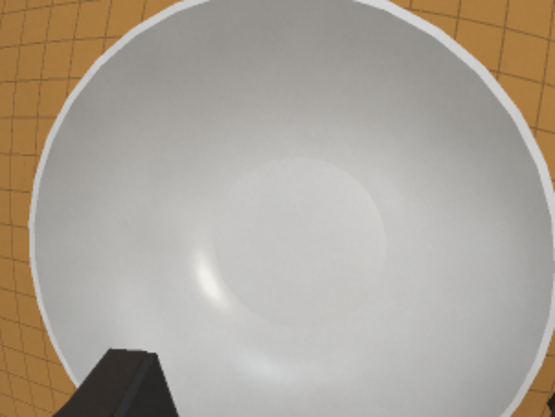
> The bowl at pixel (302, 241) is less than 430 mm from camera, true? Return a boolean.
True
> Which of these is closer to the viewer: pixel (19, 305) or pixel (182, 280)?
Pixel (182, 280).
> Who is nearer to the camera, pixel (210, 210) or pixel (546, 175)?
Pixel (546, 175).
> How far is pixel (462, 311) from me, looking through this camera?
166 mm.
